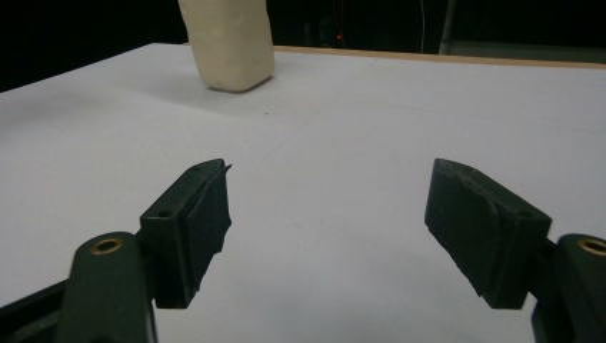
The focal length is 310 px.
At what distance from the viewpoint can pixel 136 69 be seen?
0.520 m

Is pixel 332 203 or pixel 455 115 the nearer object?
pixel 332 203

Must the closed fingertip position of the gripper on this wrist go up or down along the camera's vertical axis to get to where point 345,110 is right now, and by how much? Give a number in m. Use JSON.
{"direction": "up", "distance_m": 0.068}

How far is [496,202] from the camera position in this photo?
0.241ft

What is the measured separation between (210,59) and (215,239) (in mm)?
324

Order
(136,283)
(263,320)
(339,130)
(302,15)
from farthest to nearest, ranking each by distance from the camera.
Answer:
(302,15) > (339,130) > (263,320) > (136,283)

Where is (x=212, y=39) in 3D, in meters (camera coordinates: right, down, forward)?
(-0.101, -0.147, 0.345)

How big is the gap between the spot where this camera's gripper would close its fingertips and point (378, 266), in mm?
75

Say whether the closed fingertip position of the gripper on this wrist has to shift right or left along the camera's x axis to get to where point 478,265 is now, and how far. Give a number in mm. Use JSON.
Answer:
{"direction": "right", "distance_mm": 37}

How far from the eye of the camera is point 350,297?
0.152 meters

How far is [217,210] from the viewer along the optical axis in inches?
3.56

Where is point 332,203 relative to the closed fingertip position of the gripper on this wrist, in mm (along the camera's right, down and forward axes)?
(11, 15, 94)

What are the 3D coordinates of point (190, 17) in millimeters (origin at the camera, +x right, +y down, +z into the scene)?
(-124, -171, 344)

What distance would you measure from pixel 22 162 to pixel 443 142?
383mm

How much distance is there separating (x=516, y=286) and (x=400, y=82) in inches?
12.69

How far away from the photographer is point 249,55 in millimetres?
361

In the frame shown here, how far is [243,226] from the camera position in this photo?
19.7 cm

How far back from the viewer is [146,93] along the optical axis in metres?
0.415

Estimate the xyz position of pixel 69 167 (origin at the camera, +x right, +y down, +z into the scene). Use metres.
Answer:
(-0.209, -0.003, 0.276)

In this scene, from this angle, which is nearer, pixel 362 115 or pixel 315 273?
pixel 315 273

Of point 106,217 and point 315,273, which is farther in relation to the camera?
point 106,217

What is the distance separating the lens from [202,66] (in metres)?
0.380

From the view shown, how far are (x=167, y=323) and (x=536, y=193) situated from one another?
0.747 ft

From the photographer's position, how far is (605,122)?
252 millimetres

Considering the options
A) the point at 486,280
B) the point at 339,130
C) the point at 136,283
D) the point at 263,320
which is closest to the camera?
the point at 136,283

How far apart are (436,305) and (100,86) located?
20.40 inches
